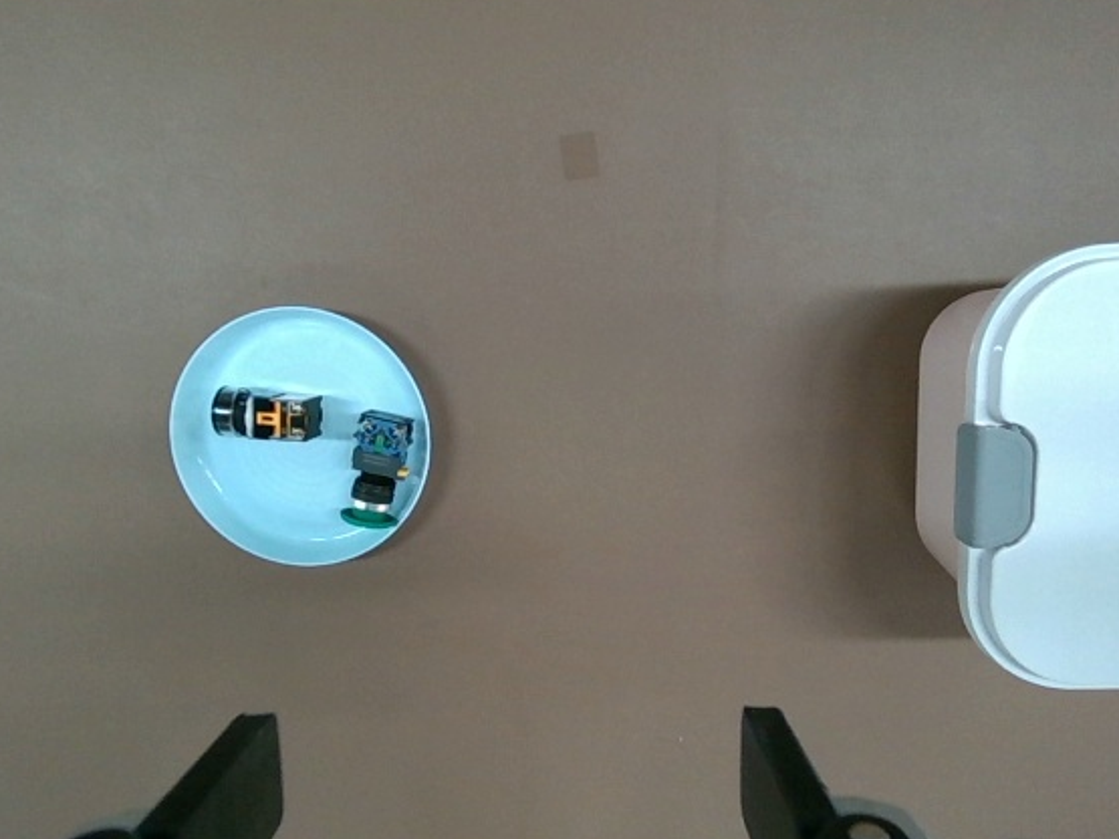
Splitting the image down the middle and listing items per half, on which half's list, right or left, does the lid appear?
right

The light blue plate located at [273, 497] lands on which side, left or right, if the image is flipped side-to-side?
right

